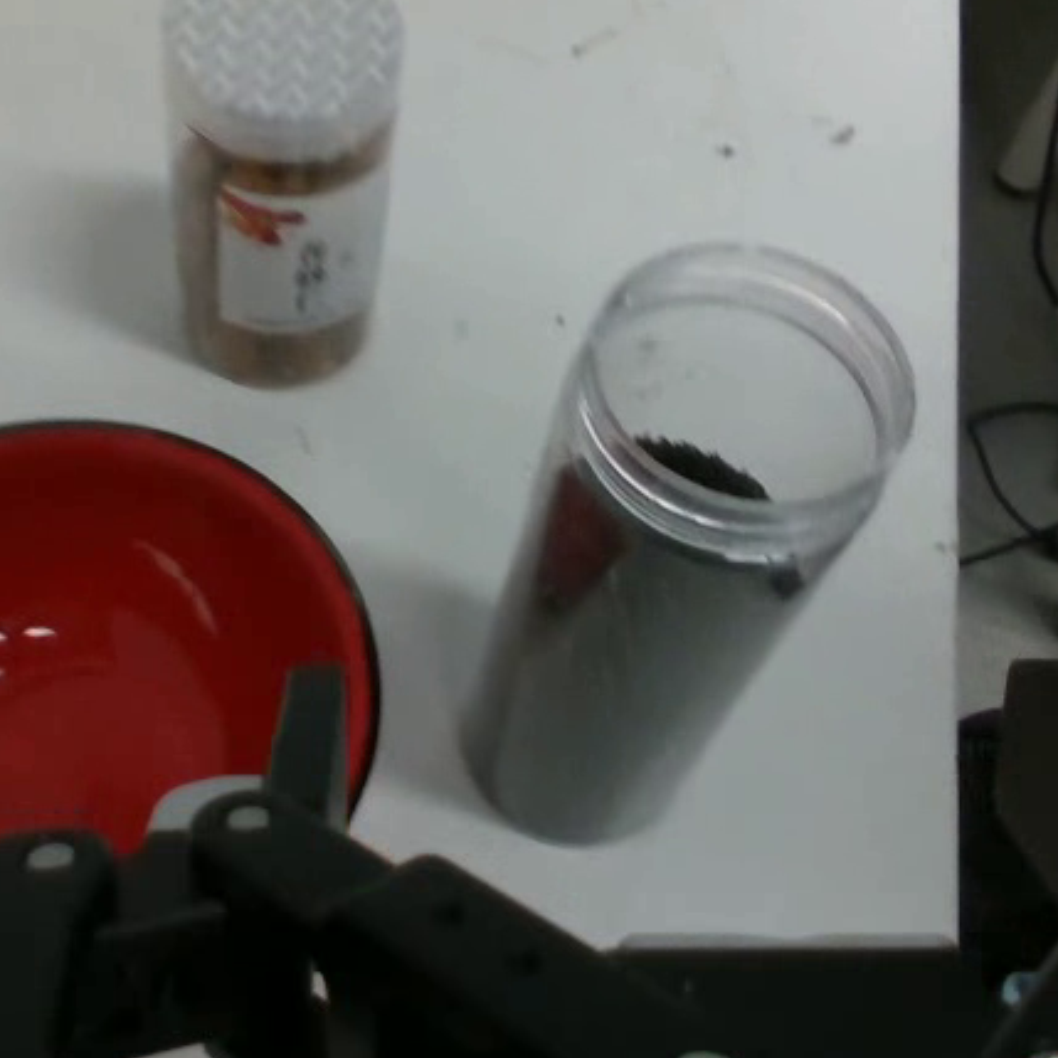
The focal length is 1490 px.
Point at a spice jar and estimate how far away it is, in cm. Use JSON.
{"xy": [284, 38], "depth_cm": 39.0}
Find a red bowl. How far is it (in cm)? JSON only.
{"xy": [43, 625], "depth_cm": 41.0}
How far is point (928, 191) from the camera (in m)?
0.548
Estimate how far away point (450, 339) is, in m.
0.494
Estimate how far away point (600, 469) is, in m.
0.272
